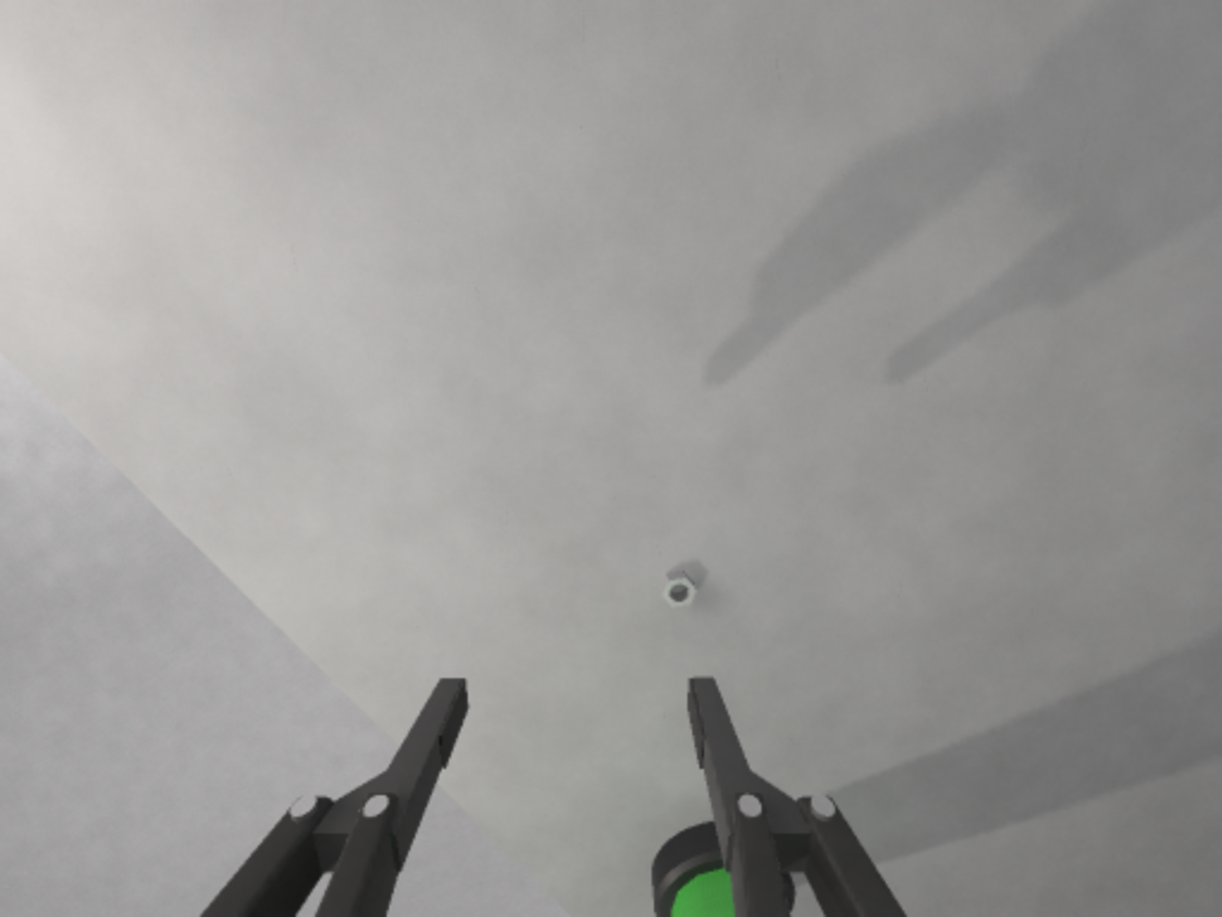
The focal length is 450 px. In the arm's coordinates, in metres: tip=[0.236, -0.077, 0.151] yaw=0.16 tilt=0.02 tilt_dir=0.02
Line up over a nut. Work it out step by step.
Nut: pixel (683, 595)
Spot straight below the gripper: (587, 538)
Error right in the image ≈ 0.051 m
Error up in the image ≈ -0.031 m
Image right, in the arm's axes = (cos(yaw), sin(yaw)) = (cos(0.16), sin(0.16)) = (0.987, 0.159)
Image up, in the arm's axes = (-sin(yaw), cos(yaw)) = (-0.159, 0.987)
Move = error right × image right + error up × image up = 0.051 × (0.987, 0.159) + (-0.031) × (-0.159, 0.987) = (0.055, -0.022) m
New position = tip + move = (0.236, -0.077) + (0.055, -0.022) = (0.291, -0.099) m
Distance to move = √(0.055² + (-0.022)²) = 0.059 m
Lined up already (within 0.02 m)? 0.059 ≥ 0.02, so no
